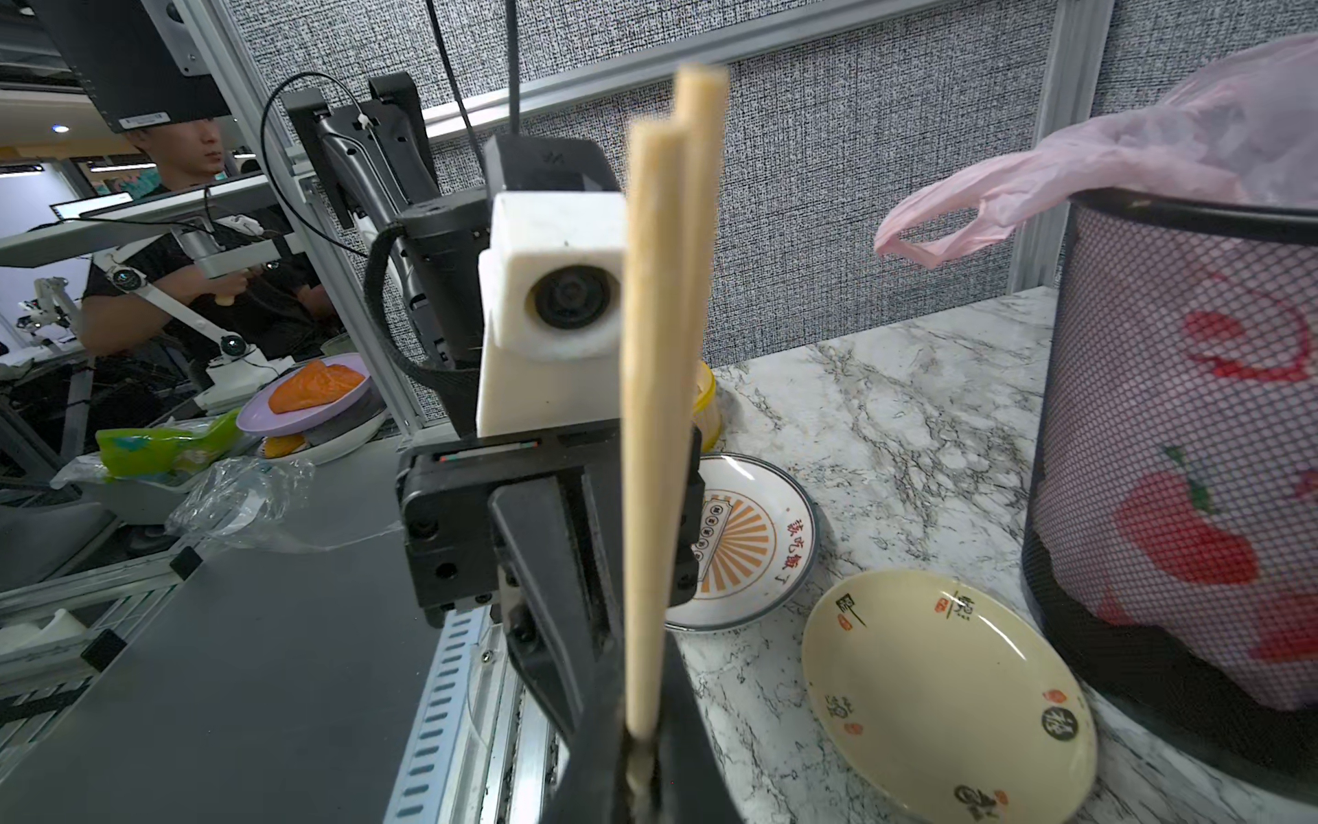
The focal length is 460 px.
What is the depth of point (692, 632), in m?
0.356
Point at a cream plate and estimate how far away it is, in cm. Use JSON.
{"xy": [949, 705], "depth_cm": 28.9}
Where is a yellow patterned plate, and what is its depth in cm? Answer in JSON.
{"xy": [752, 547], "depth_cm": 41.7}
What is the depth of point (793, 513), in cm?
43.0
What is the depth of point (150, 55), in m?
0.601
